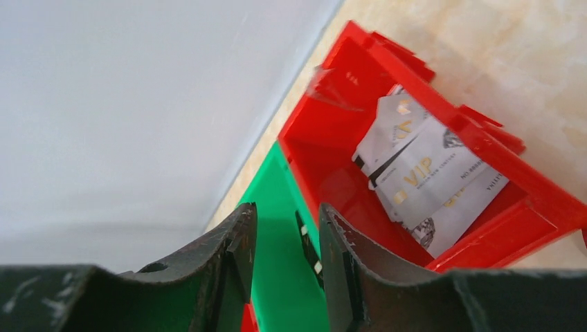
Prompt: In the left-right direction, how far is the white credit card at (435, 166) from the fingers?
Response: Right by 111 mm.

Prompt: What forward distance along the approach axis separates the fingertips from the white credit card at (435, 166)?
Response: 66 mm.

